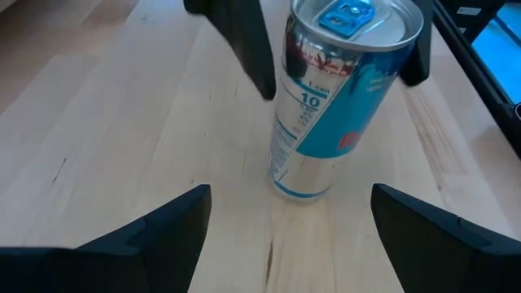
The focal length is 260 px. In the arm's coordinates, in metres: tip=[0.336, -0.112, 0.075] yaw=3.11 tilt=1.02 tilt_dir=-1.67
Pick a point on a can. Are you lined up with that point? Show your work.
Can: at (350, 37)
Going straight down, the gripper lands at: (265, 256)
Offset right in the image ≈ 0.018 m
Offset up in the image ≈ 0.039 m
Image right, in the arm's axes = (cos(yaw), sin(yaw)) = (cos(3.11), sin(3.11)) = (-1.000, 0.032)
Image up, in the arm's axes = (-sin(yaw), cos(yaw)) = (-0.032, -1.000)
Move = offset right × image right + offset up × image up = 0.018 × (-1.000, 0.032) + 0.039 × (-0.032, -1.000) = (-0.019, -0.038) m
Target = tip + move = (0.336, -0.112) + (-0.019, -0.038) = (0.317, -0.150) m
Length of the move = √((-0.019)² + (-0.038)²) = 0.042 m
Lined up (within 0.02 m)? 0.042 ≥ 0.02, so no
